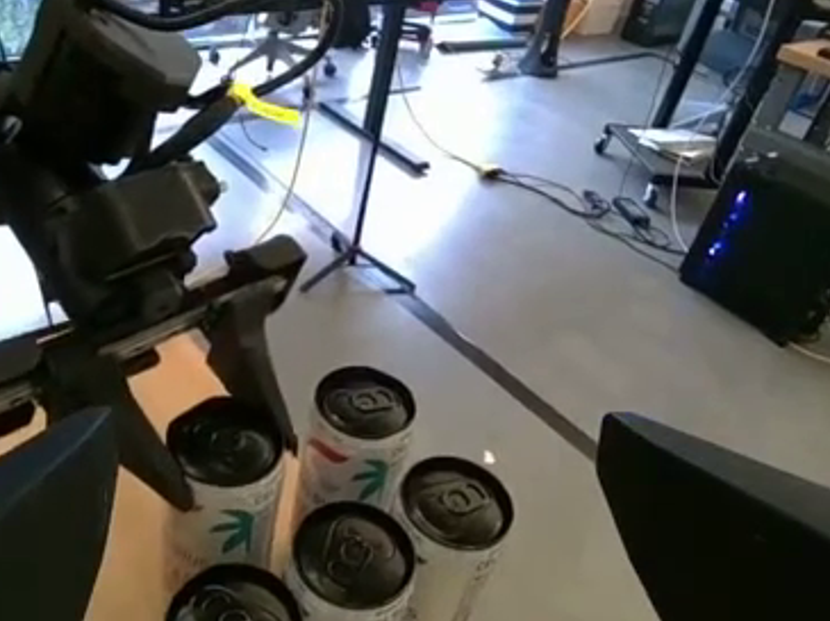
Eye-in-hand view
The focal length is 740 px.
Q: Based on the wrist camera image, which vertical direction must the end effector shift to point directly at the black-topped can at [453, 506]?
Down.
With 40 cm more along my pointing direction, would I still be short of the tall silver printed beverage can at [351, 560]? Reply YES or NO.
NO.
Suppose you drive the end effector forward by 10 cm. Would you still come up short of the black-topped can at [453, 506]? Reply YES or NO.
YES.
Does the black-topped can at [453, 506] lie on the left-hand or right-hand side of the gripper?
Right.
